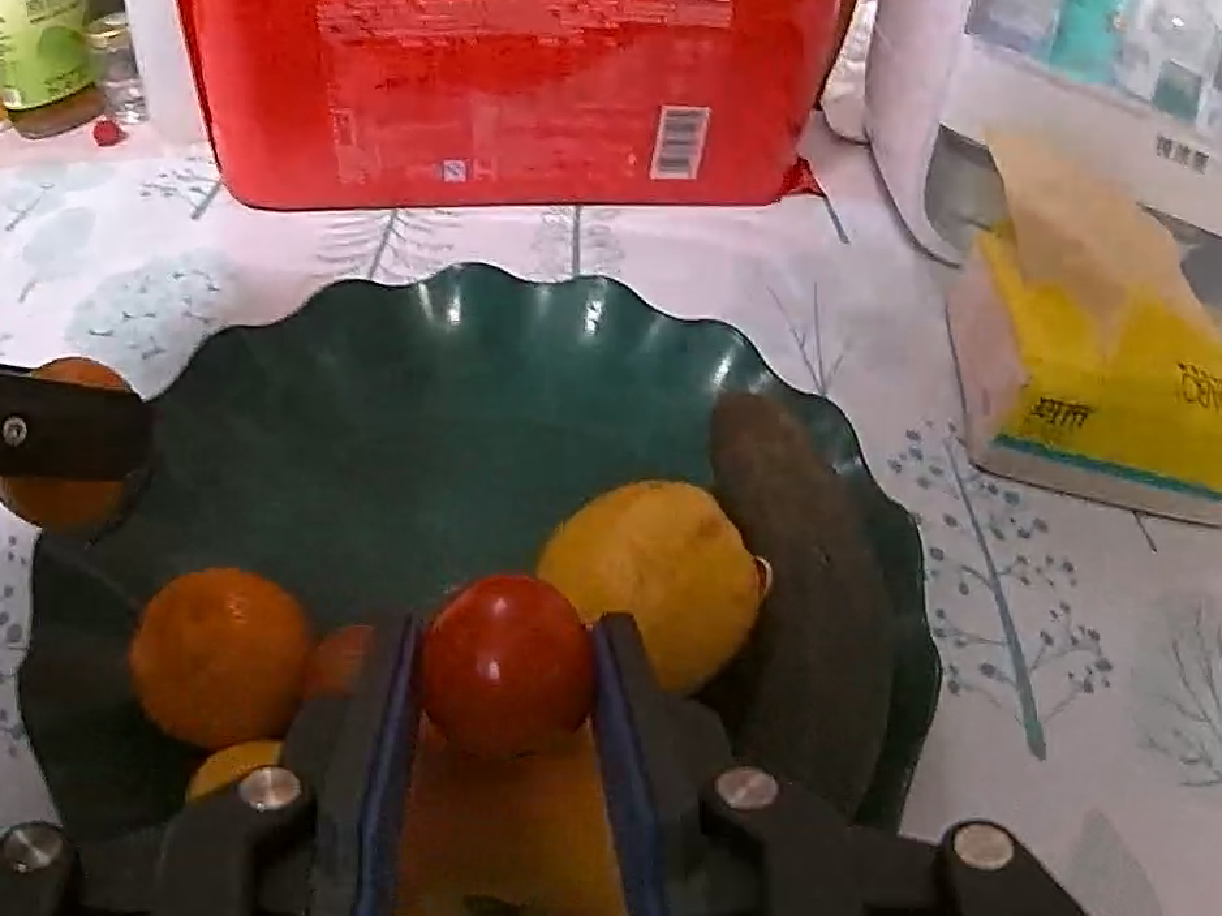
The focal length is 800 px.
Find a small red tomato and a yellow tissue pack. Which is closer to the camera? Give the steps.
Small red tomato: at (503, 658), depth ≈ 10.6 cm
Yellow tissue pack: at (1104, 387), depth ≈ 21.5 cm
Compare the depths: 10.6 < 21.5
Closer: small red tomato
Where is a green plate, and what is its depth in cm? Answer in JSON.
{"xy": [387, 446], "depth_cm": 25.1}
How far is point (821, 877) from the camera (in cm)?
6.2
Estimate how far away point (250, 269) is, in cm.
33.0
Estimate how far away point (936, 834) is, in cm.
16.7
